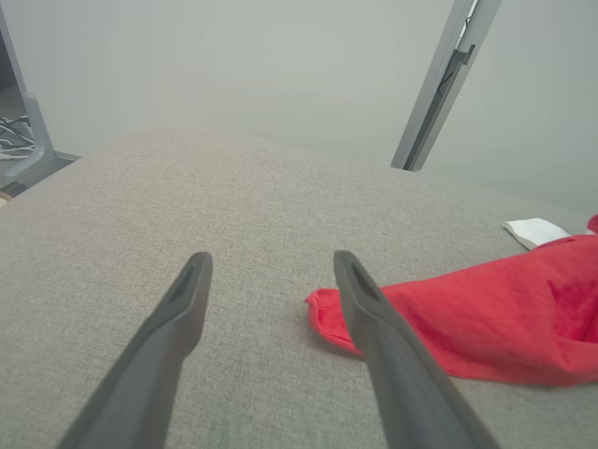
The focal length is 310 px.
Question: depth from camera for the point at (513, 260)
Tell me briefly.
Answer: Roughly 206 mm.

Question: Is the point at (496, 244) in excess of 700 mm from the lens?
Answer: no

Question: How much greater is the camera distance to the point at (245, 22) than to the point at (517, 381)? Answer in a sentence.
Answer: The point at (245, 22) is farther by 387 mm.

Question: What's the depth of the point at (584, 128) in this frame? Answer in a sentence.
Answer: The camera is 608 mm from the point at (584, 128).

Question: Order the point at (192, 365) and the point at (267, 112) by distance to the camera: which is closest? Answer in a sentence.
Answer: The point at (192, 365) is closer to the camera.

Question: What's the distance between the point at (267, 112) and the point at (496, 244)? Tell me briefly.
Answer: Straight line: 534 mm.

Question: how far is it the point at (513, 260) to the point at (584, 128)
Answer in a sentence.
Answer: I get 614 mm.

Question: Using depth, how far is the point at (245, 22) from the point at (517, 381)? Tell me briefly.
Answer: About 662 mm apart.

